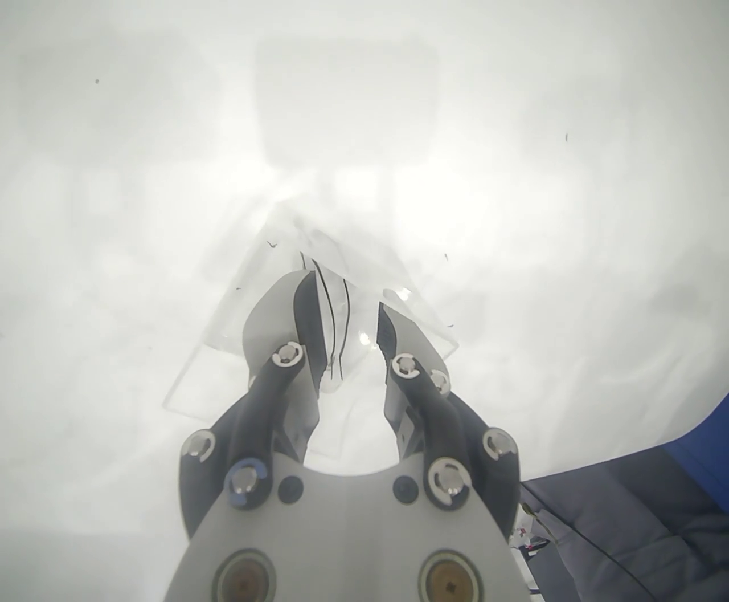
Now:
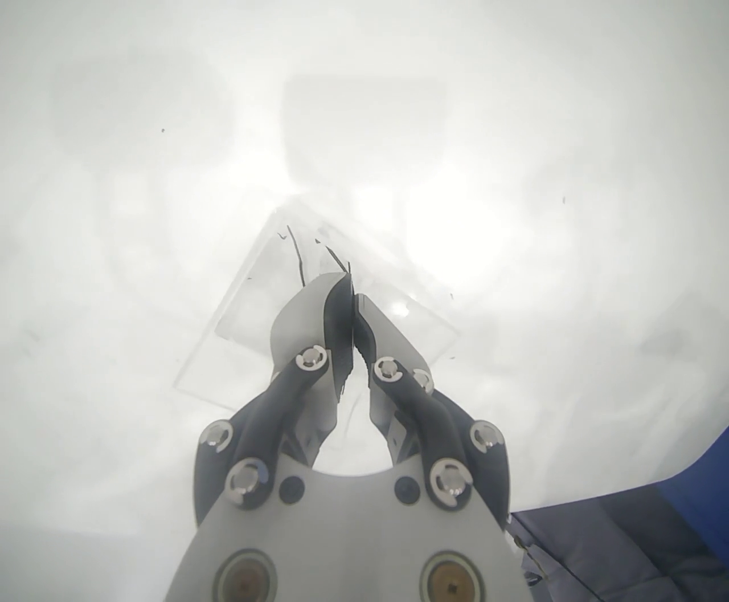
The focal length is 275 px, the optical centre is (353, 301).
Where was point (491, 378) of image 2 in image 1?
[491, 348]
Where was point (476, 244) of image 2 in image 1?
[468, 202]
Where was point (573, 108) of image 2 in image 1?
[566, 39]
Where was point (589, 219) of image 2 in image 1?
[590, 167]
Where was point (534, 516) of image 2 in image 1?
[542, 483]
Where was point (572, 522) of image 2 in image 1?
[580, 486]
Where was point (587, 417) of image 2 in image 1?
[593, 382]
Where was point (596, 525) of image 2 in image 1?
[604, 488]
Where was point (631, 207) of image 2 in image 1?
[634, 151]
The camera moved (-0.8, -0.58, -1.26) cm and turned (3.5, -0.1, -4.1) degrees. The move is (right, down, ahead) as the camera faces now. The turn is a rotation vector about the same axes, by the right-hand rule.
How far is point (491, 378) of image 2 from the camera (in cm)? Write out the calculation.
Same point in image 1: (491, 348)
Lens distortion: small
Without the rotation = (491, 348) rotated by (-3.5, 0.1, 4.1) degrees = (489, 375)
Parallax in y = 375 - 378 = -3 px, too small to triangulate
Estimated depth ≈ 20.1 cm
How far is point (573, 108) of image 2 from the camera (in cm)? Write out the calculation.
Same point in image 1: (566, 39)
Lens distortion: too large to triangulate
Estimated depth ≈ 12.6 cm
